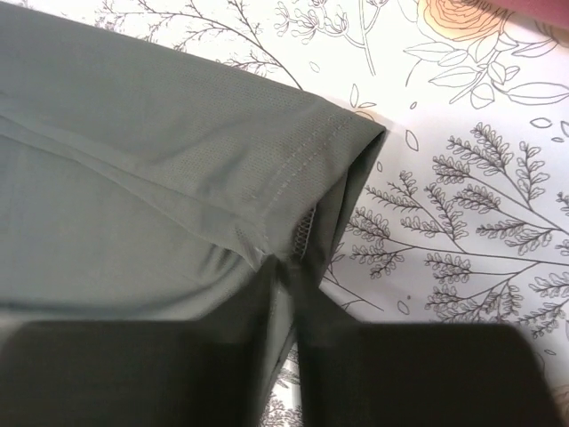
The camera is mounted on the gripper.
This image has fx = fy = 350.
Give me the depth of the spot at pixel (554, 129).
(A) 550 mm
(B) 268 mm
(C) 131 mm
(C) 131 mm
Between the spot at pixel (372, 115) and the spot at pixel (220, 60), what's the distance?
(A) 87 mm
(B) 58 mm
(A) 87 mm
The spot at pixel (368, 277) is how far from the camera?
(A) 168 mm
(B) 339 mm
(A) 168 mm
If I'm looking through this camera, how far away is the spot at pixel (220, 60)?
(A) 302 mm
(B) 185 mm
(C) 69 mm
(D) 113 mm
(B) 185 mm
distance from camera to the spot at pixel (372, 115)?
(A) 157 mm
(B) 334 mm
(A) 157 mm
How far would I have to move to get from the spot at pixel (316, 69) to the spot at pixel (143, 146) in a straight line?
(A) 24 mm
(B) 105 mm
(C) 50 mm
(D) 11 mm
(B) 105 mm
Tell me the distance from the viewpoint to the spot at pixel (316, 69).
(A) 164 mm
(B) 247 mm
(A) 164 mm
If I drew a straight line from the spot at pixel (150, 67) to the spot at pixel (368, 277), how long would it be?
(A) 96 mm
(B) 33 mm
(C) 165 mm
(D) 56 mm
(C) 165 mm
